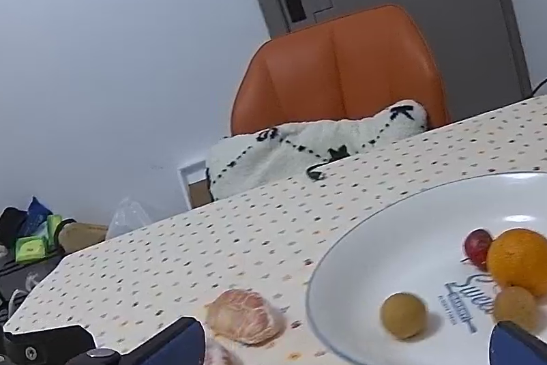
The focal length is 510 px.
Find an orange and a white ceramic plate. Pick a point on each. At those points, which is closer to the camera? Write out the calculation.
Orange: pixel (521, 258), depth ≈ 26.8 cm
White ceramic plate: pixel (407, 246), depth ≈ 36.4 cm
Comparison: 26.8 < 36.4
Closer: orange
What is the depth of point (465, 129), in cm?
61.3
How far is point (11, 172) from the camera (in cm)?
181.0
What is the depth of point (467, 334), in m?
0.277
